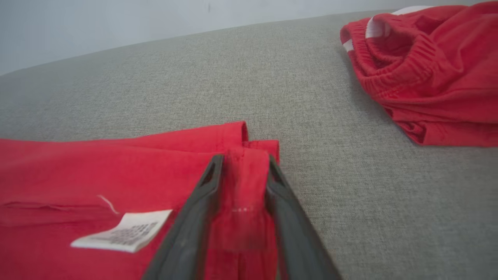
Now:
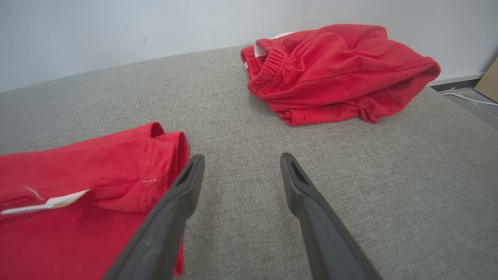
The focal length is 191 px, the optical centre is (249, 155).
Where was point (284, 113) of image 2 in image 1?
[409, 126]
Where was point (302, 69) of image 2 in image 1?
[461, 69]
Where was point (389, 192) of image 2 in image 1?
out of view
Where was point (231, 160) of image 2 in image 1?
[334, 183]
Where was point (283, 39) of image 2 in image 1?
[416, 17]
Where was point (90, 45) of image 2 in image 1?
[154, 10]
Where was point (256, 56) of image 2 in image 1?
[368, 36]
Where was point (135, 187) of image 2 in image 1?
[228, 216]
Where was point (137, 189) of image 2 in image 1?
[230, 219]
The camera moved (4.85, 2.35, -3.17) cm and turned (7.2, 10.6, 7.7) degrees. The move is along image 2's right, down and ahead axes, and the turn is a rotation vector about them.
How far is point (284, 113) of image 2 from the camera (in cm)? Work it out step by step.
Same point in image 1: (409, 126)
Lens distortion: small
Corrected for the turn = (409, 126) rotated by (-7.2, -10.6, -7.7) degrees = (352, 136)
Disparity in x = 352 − 284 = 68 px
Pixels from centre = 352 − 249 = 103 px
Depth = (focal length × move right − pixels from centre × move ahead) / disparity = (191 × 4.85 − 103 × (-3.17)) / 68 = (926.35 − (-326.51)) / 68 = 1252.86 / 68 = 18.4 cm
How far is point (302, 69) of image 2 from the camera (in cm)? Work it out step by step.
Same point in image 1: (461, 69)
Lens distortion: too large to triangulate
Estimated depth ≈ 16.1 cm
